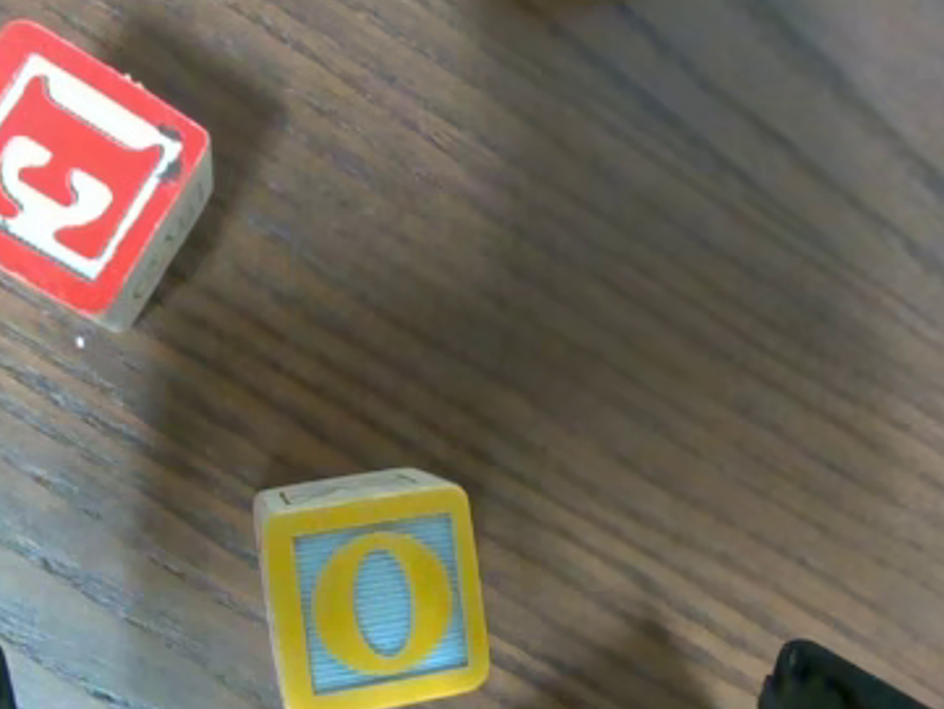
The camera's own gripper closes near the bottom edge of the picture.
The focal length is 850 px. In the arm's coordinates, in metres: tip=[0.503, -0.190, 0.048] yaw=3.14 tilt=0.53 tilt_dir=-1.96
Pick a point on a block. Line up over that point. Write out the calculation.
Block: pixel (56, 181)
Going straight down, the gripper lands at: (338, 643)
Error right in the picture ≈ -0.038 m
Error up in the picture ≈ 0.061 m
Picture right, in the arm's axes = (cos(yaw), sin(yaw)) = (cos(3.14), sin(3.14)) = (-1.000, 0.002)
Picture up, in the arm's axes = (-sin(yaw), cos(yaw)) = (-0.002, -1.000)
Move = error right × picture right + error up × picture up = -0.038 × (-1.000, 0.002) + 0.061 × (-0.002, -1.000) = (0.038, -0.061) m
Target = tip + move = (0.503, -0.190) + (0.038, -0.061) = (0.541, -0.251) m
Length of the move = √(0.038² + (-0.061)²) = 0.072 m
Lined up before moving (within 0.02 m)? 0.072 ≥ 0.02, so no
